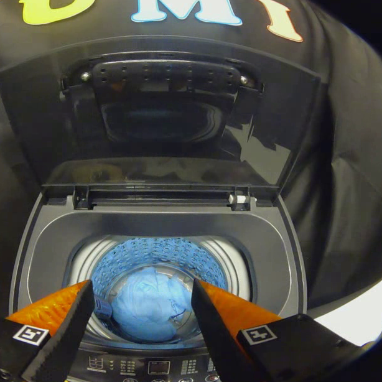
Estimate depth: the top-loading washing machine near x=36, y=247. In cm, please. Tell me briefly.
About 19.2 centimeters from the camera.

Which is more close to camera, pixel x=290, y=274 or pixel x=201, y=243? Tell me briefly.
Pixel x=290, y=274, it seems.

Camera-to-drum near x=155, y=253 range? In cm, please. Tell me briefly.
That's 29.0 centimeters.

